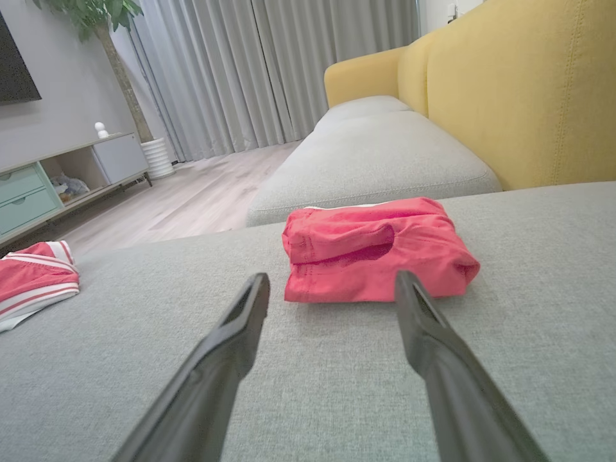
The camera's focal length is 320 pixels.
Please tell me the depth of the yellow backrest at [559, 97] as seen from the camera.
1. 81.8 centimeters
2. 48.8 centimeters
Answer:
2
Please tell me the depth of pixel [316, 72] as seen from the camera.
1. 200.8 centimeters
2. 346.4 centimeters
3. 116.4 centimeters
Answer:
2
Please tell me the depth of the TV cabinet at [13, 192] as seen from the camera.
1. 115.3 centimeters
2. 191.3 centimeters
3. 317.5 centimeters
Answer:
2
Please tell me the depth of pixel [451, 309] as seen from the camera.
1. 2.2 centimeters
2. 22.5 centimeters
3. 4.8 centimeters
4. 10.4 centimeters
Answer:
2
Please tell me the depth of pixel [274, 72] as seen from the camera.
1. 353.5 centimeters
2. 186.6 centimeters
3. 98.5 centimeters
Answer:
1
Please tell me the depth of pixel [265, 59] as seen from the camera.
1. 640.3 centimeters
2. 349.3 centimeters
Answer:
2
